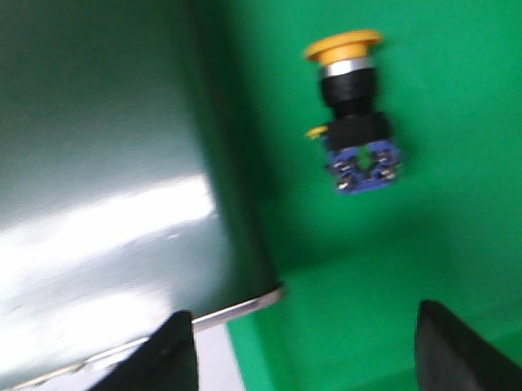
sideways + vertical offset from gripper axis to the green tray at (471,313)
8.9 centimetres to the right, 8.2 centimetres down
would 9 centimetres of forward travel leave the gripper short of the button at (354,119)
yes
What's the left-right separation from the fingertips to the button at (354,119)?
2.1 centimetres to the right
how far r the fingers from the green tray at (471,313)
18.9 centimetres
